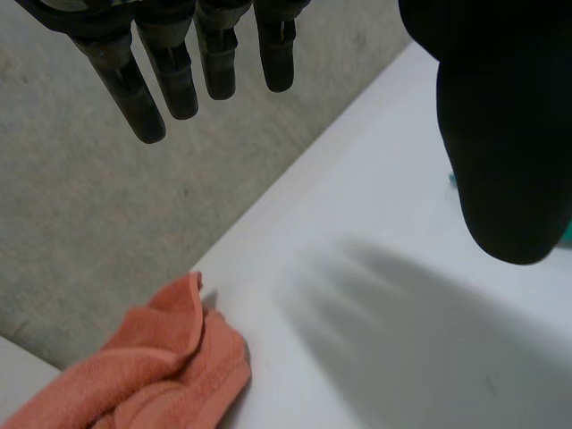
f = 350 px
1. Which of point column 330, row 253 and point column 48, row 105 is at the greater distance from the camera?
Point column 48, row 105.
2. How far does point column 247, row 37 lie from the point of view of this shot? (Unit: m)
0.586 metres.
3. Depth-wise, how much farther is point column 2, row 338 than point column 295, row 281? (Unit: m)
0.215 metres.
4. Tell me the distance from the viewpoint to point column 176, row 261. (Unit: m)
0.618 metres.
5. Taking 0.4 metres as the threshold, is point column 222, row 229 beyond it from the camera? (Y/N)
Y.
